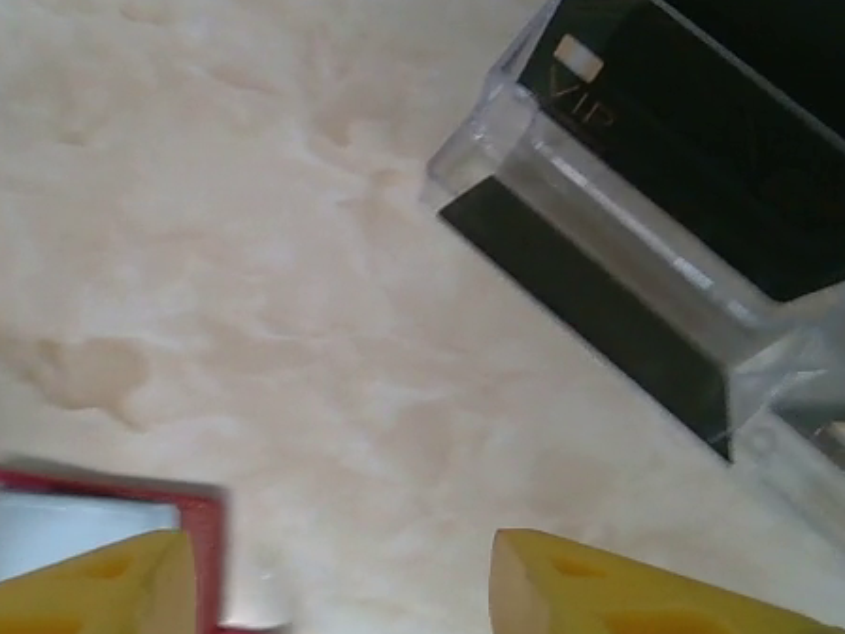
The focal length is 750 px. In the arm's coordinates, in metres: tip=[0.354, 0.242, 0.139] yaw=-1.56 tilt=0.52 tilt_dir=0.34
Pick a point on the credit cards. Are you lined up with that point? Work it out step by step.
Credit cards: at (753, 183)
Where the gripper would land: (417, 423)
Gap right in the image ≈ 0.075 m
Gap up in the image ≈ 0.059 m
Image right, in the arm's axes = (cos(yaw), sin(yaw)) = (cos(-1.56), sin(-1.56)) = (0.011, -1.000)
Image up, in the arm's axes = (-sin(yaw), cos(yaw)) = (1.000, 0.011)
Move = gap right * image right + gap up * image up = 0.075 * (0.011, -1.000) + 0.059 * (1.000, 0.011) = (0.060, -0.074) m
Goal = tip + move = (0.354, 0.242) + (0.060, -0.074) = (0.414, 0.168) m
Distance to move = sqrt(0.060^2 + (-0.074)^2) = 0.095 m
Lined up (within 0.02 m)? 0.095 >= 0.02, so no
